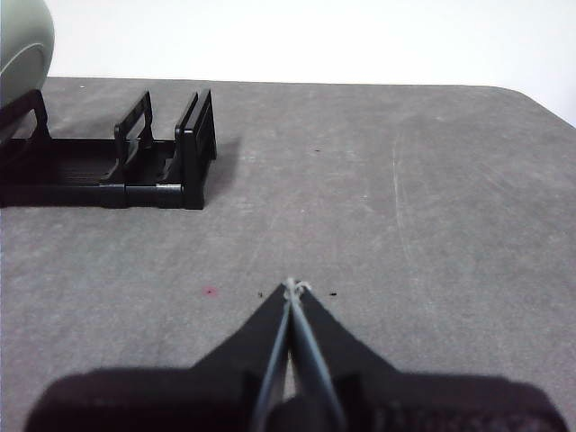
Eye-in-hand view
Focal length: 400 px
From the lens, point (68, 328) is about 25.8 cm away.
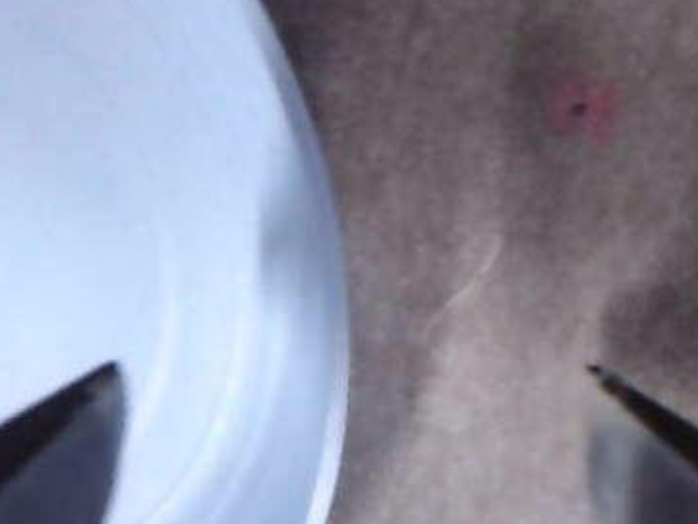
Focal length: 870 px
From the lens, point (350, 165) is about 15.2 cm away.
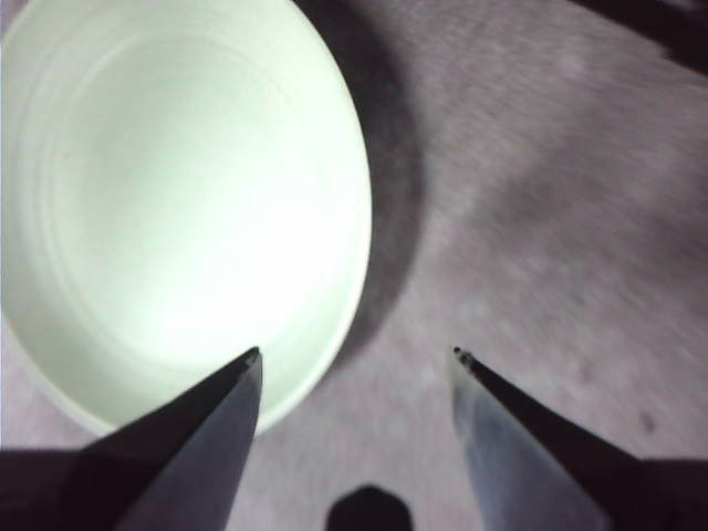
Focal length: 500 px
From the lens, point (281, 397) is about 19.6 cm away.
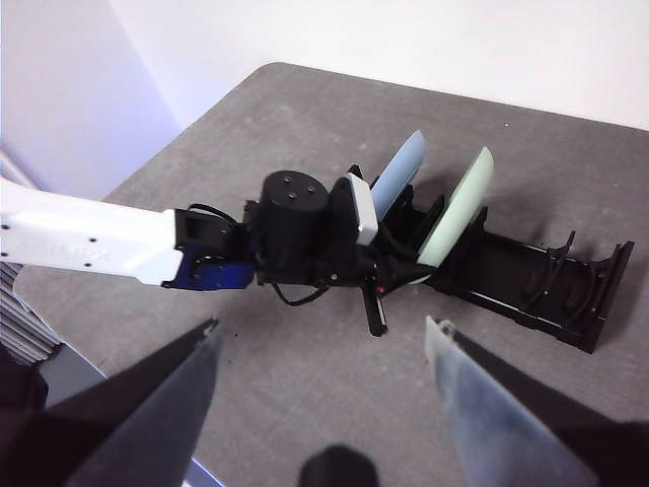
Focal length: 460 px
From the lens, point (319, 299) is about 67.7 cm away.
